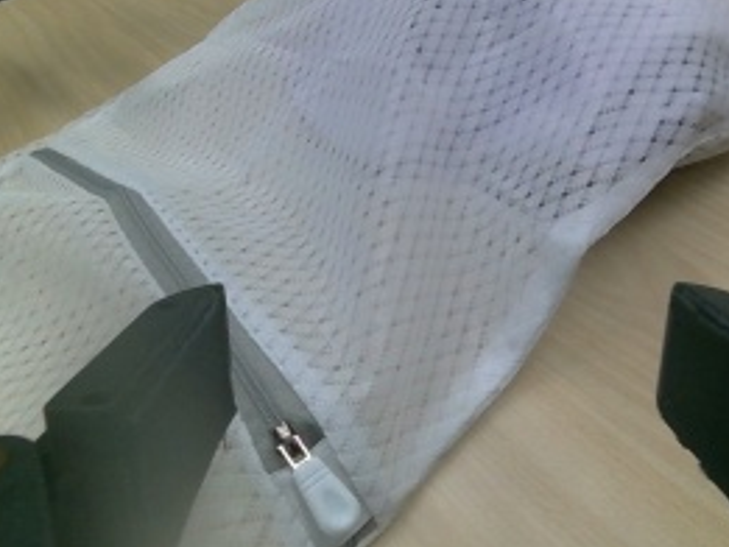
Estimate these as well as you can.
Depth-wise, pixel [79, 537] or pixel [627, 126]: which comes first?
Pixel [79, 537]
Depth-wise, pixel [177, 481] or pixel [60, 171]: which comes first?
Pixel [177, 481]
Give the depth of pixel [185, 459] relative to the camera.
81 mm
